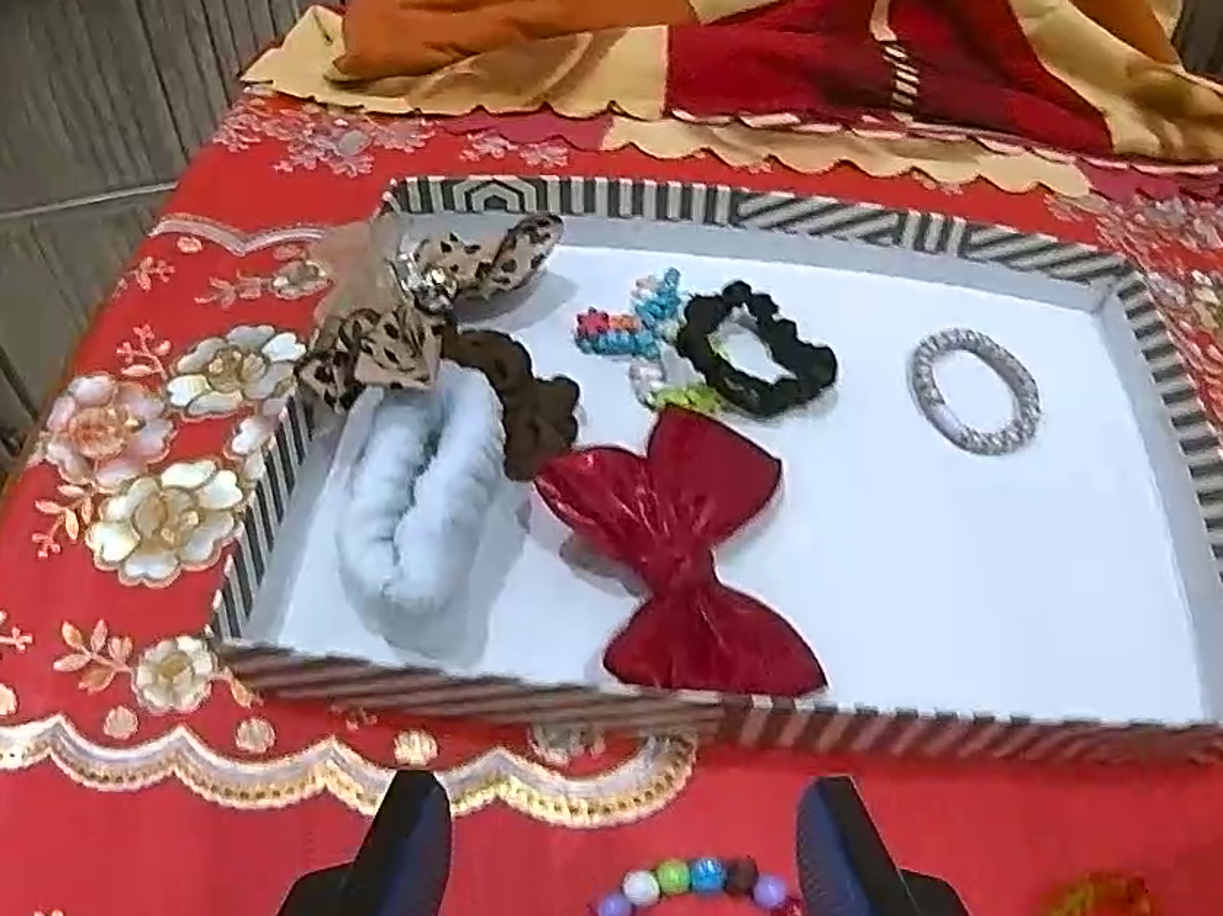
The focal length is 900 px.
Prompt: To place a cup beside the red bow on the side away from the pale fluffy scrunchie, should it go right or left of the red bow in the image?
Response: Right.

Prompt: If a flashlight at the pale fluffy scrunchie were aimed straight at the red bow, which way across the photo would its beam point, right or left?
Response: Right.

